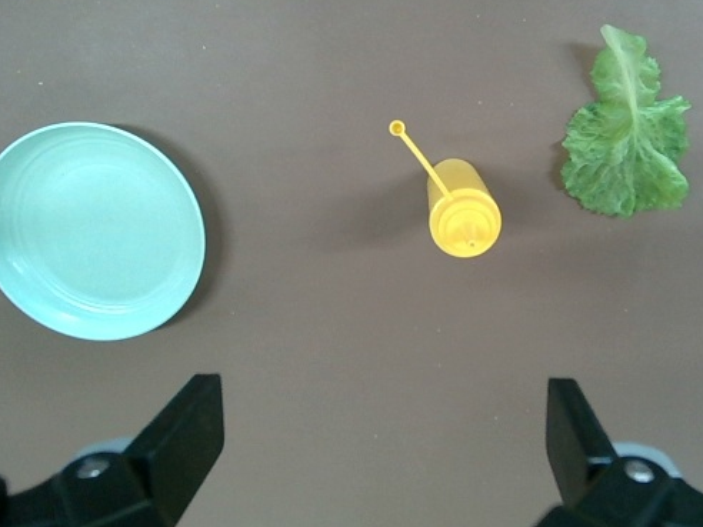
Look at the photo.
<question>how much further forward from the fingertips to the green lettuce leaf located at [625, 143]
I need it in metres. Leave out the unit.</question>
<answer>0.321</answer>
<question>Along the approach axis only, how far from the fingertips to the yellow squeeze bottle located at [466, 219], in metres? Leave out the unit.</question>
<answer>0.194</answer>
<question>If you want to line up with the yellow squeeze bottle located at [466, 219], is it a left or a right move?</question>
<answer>right</answer>
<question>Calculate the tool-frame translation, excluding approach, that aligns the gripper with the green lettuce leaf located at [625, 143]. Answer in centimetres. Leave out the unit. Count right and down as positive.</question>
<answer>18.5, -6.2</answer>
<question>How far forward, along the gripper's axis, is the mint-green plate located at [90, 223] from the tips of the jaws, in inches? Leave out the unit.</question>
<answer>13.4</answer>
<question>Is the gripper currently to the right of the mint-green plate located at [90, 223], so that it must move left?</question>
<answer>Yes</answer>
